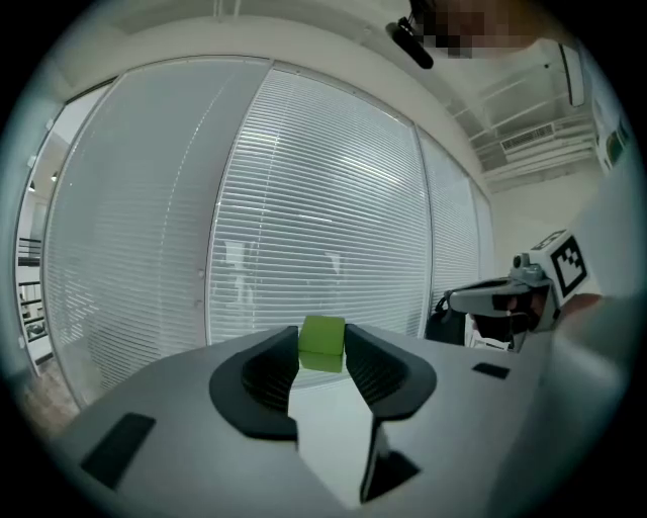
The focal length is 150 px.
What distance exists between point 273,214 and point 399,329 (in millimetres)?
815

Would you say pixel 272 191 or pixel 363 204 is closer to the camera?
pixel 272 191

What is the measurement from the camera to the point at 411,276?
754mm

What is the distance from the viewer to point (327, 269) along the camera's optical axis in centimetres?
56.7

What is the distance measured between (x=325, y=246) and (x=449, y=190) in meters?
1.237

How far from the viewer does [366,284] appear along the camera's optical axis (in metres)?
0.634

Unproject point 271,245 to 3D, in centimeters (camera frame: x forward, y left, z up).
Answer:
(49.4, 17.5, 3.5)

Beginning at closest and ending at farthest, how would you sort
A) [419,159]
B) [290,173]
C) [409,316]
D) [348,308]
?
[290,173] → [348,308] → [409,316] → [419,159]

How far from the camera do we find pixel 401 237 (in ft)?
2.394

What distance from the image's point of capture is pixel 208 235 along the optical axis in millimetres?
416

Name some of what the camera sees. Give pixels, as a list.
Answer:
- green block [321,345]

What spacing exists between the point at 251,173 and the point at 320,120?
446 millimetres

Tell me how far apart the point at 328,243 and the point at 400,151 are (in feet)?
2.619

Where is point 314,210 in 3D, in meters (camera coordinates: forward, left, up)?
(0.559, 0.033, 0.169)

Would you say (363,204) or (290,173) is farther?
(363,204)

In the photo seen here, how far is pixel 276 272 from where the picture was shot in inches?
19.58

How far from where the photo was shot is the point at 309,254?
0.544m

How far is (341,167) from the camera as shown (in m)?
0.614
